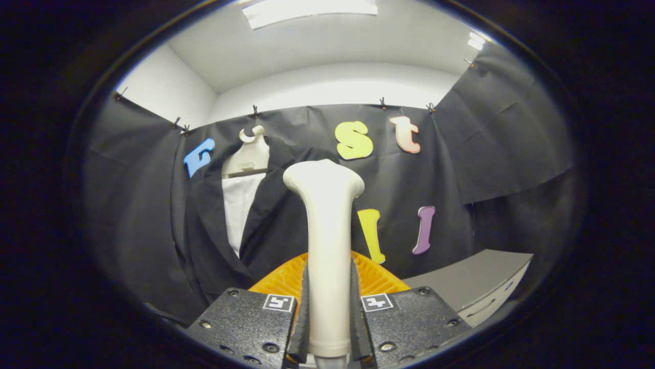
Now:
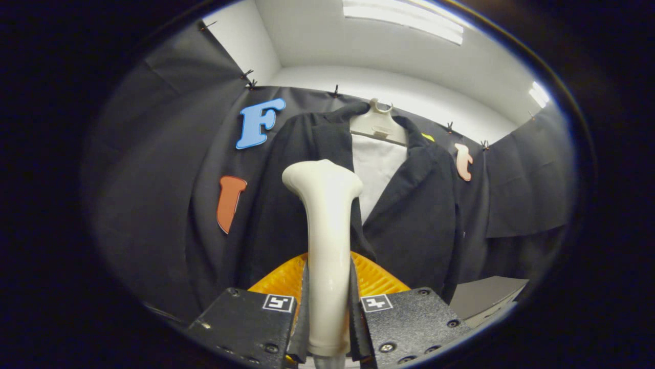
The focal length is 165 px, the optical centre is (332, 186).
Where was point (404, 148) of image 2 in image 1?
[263, 176]
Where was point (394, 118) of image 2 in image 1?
[266, 140]
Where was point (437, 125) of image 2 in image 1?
[366, 106]
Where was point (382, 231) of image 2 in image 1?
[251, 257]
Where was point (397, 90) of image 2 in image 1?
[323, 83]
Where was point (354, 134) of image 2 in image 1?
[224, 179]
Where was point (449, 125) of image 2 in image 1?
[381, 101]
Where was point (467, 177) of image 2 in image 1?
[415, 149]
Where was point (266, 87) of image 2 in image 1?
[197, 129]
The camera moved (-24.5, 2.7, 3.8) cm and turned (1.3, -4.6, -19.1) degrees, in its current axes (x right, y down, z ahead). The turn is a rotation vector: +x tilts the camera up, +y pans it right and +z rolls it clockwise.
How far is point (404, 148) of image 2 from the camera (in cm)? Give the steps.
In image 1: (263, 176)
Lens distortion: too large to triangulate
Estimated depth ≈ 29.0 cm
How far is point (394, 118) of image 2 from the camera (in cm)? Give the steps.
In image 1: (266, 140)
Lens distortion: too large to triangulate
Estimated depth ≈ 35.4 cm
